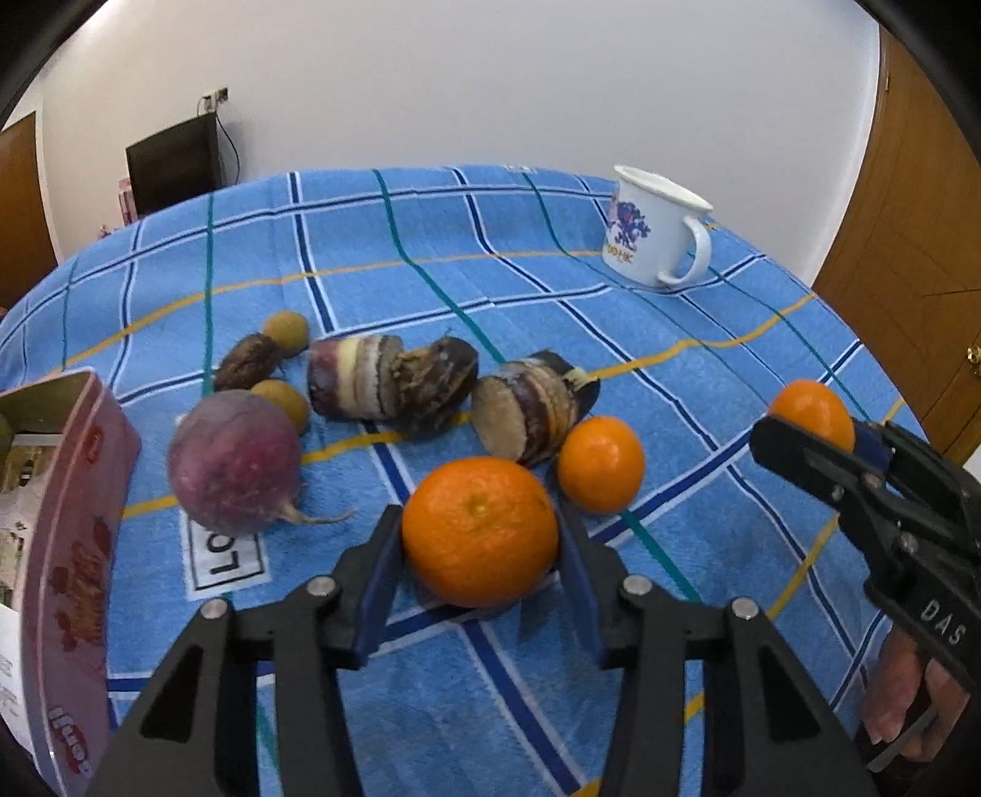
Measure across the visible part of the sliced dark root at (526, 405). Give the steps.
True size ~ 3.8 cm
Endpoints: (486, 375), (566, 435)
Size in the image = sqrt((566 - 486)**2 + (435 - 375)**2) = 100 px
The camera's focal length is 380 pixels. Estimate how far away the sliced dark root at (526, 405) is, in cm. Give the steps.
Distance from the camera = focal length * true size / size in the image = 380 * 3.8 / 100 = 14.4 cm
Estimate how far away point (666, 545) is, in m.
0.133
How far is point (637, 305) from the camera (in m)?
0.252
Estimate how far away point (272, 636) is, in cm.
6.1
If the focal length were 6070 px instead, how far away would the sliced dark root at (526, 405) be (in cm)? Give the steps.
Distance from the camera = focal length * true size / size in the image = 6070 * 3.8 / 100 = 230.7 cm
